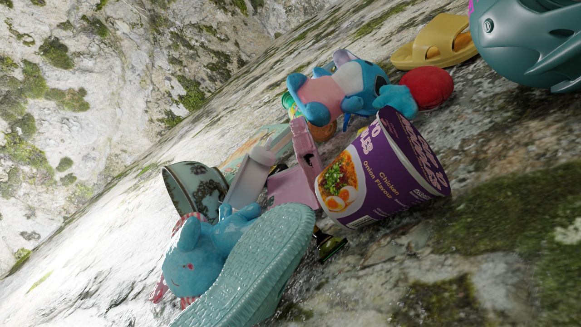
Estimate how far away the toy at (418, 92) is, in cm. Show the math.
Endpoints: (377, 108), (448, 73)
Real span: about 12.7 cm
Span in the image = sqrt((448 - 377)^2 + (108 - 73)^2) = 79 px
Focal length: about 420 px
Depth = focal length * real span / span in the image = 420 * 12.7 / 79 = 67.5 cm
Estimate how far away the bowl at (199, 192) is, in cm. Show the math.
Endpoints: (165, 186), (229, 186)
Real span: about 12.5 cm
Span in the image = 229 - 165 = 64 px
Depth = focal length * real span / span in the image = 420 * 12.5 / 64 = 82.0 cm
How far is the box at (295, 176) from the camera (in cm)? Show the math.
Endpoints: (300, 116), (298, 203)
Real span: about 14.2 cm
Span in the image = sqrt((300 - 298)^2 + (203 - 116)^2) = 87 px
Depth = focal length * real span / span in the image = 420 * 14.2 / 87 = 68.6 cm
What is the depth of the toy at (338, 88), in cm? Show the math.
Endpoints: (300, 111), (383, 70)
Real span: about 16.9 cm
Span in the image = sqrt((383 - 300)^2 + (111 - 70)^2) = 93 px
Depth = focal length * real span / span in the image = 420 * 16.9 / 93 = 76.3 cm
